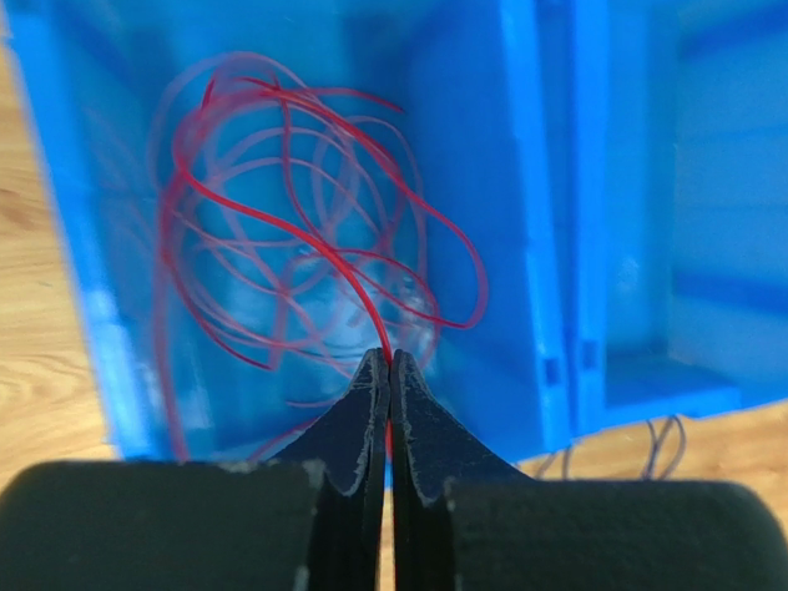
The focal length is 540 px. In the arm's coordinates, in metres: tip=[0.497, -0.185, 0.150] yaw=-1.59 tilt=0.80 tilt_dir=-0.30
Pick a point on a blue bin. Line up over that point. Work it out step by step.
Blue bin: pixel (648, 130)
Where the gripper would land: (321, 302)
Error right in the picture: about 0.191 m
Error up in the picture: about 0.098 m
Picture right, in the arm's axes = (cos(yaw), sin(yaw)) = (cos(-1.59), sin(-1.59)) = (-0.019, -1.000)
Picture up, in the arm's axes = (-sin(yaw), cos(yaw)) = (1.000, -0.019)
Move = error right * picture right + error up * picture up = 0.191 * (-0.019, -1.000) + 0.098 * (1.000, -0.019) = (0.094, -0.193) m
Target = tip + move = (0.497, -0.185) + (0.094, -0.193) = (0.591, -0.378) m
Distance to move = sqrt(0.094^2 + (-0.193)^2) = 0.215 m
Lined up already (within 0.02 m)? 0.215 >= 0.02, so no
